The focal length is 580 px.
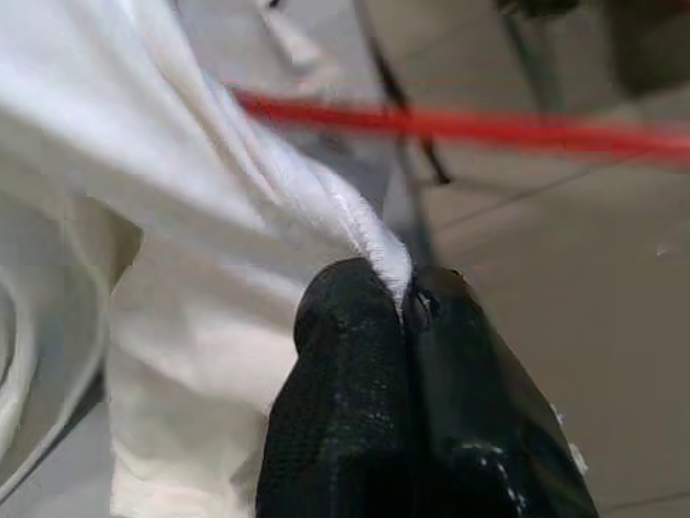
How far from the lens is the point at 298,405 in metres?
0.07

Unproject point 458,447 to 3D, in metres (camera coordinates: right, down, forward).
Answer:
(0.011, 0.019, 0.057)

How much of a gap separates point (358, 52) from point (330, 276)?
1.054 ft

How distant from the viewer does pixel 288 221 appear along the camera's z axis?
3.86 inches

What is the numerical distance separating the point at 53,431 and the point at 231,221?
266 mm

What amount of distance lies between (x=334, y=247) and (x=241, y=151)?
0.02 metres

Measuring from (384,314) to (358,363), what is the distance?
10 millimetres

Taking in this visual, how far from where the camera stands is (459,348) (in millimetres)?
67

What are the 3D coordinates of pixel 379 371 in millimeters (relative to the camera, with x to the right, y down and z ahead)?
(4, 13, 65)

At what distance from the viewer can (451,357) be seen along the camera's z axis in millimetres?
66

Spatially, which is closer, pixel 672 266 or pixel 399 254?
pixel 399 254

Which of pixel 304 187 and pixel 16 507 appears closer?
pixel 304 187

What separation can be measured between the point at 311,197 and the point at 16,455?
1.004 feet

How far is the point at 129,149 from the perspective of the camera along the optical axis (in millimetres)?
118

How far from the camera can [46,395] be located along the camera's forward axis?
0.32 meters

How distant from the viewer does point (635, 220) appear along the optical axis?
91.2cm

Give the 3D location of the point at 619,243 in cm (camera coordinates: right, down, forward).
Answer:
(43.6, -2.5, 90.7)

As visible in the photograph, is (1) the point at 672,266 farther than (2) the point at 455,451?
Yes

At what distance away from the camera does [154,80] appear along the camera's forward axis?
11.8 cm

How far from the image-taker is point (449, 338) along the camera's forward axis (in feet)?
0.23

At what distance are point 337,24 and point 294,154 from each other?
0.33m

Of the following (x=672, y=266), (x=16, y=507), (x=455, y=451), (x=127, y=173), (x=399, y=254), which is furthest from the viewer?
(x=672, y=266)

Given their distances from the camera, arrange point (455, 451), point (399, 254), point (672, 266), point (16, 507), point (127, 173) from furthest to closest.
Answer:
point (672, 266) → point (16, 507) → point (127, 173) → point (399, 254) → point (455, 451)
